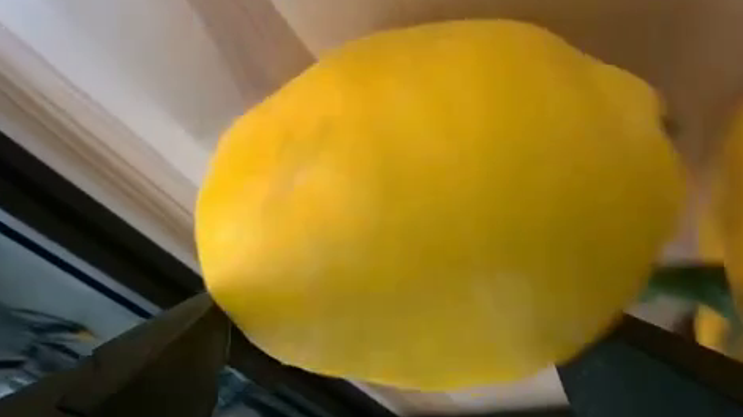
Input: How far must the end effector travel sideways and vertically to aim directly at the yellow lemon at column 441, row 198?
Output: 0.1 inches to the right / 1.4 inches up
